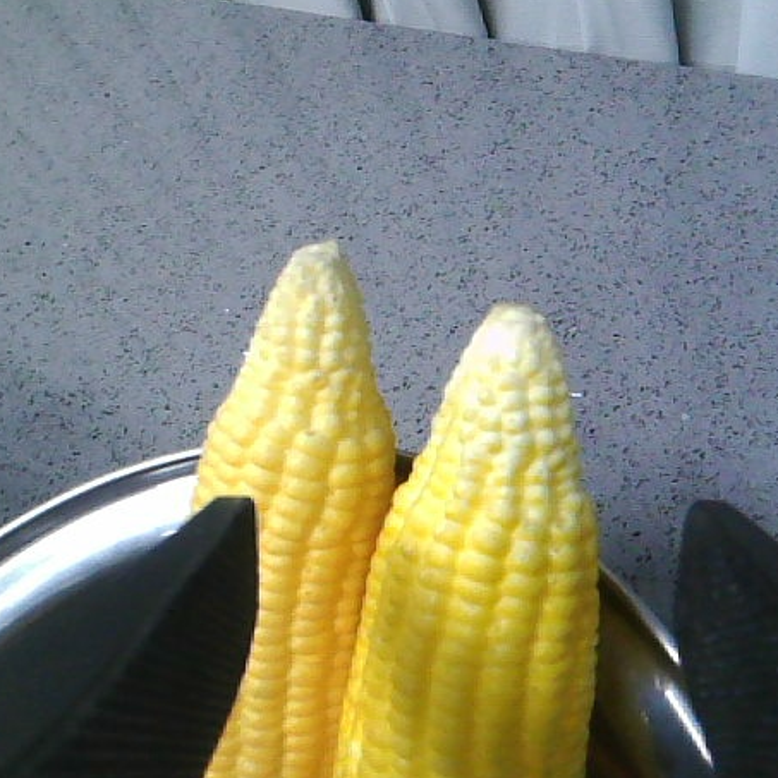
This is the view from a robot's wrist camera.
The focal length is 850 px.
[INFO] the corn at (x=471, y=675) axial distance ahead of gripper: 6 mm
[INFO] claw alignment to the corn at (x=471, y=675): left by 0 mm, down by 26 mm
